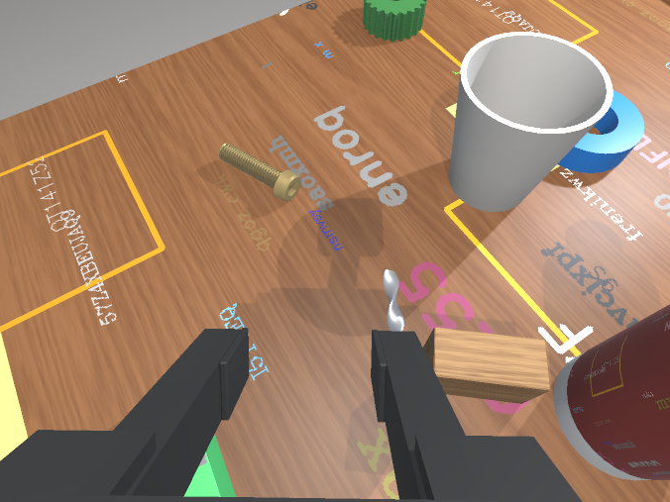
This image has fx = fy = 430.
The depth of the gear @ x=393, y=10 is 13.1 in.
In camera coordinates, the cup @ x=523, y=96 has a depth of 10.0 in.
The front-to-back separation from the block @ x=489, y=364 back to the bolt @ x=262, y=171 is 3.2 in.
The scene depth at the spot at x=565, y=157 is 11.0 in.
The distance from the camera to the spot at x=657, y=281 comes out to 9.6 in.
The distance from the camera to the spot at x=623, y=412 comes out to 6.4 in.
Measured from the camera, the spot at x=86, y=18 is 56.6 in away.
